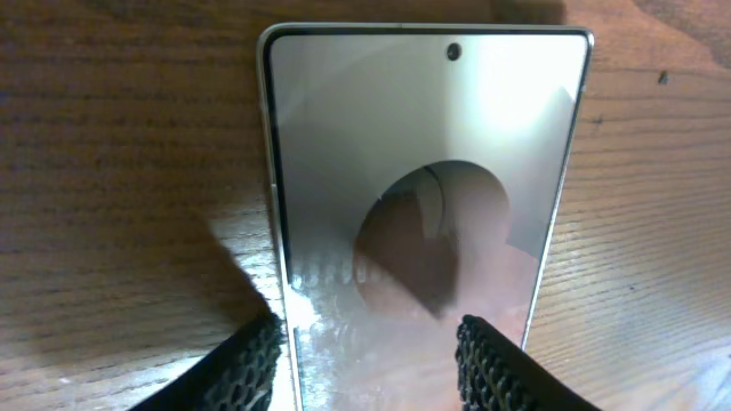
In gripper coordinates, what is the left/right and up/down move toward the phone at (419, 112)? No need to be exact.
1 cm right, 6 cm up
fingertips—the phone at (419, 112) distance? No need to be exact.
6 cm
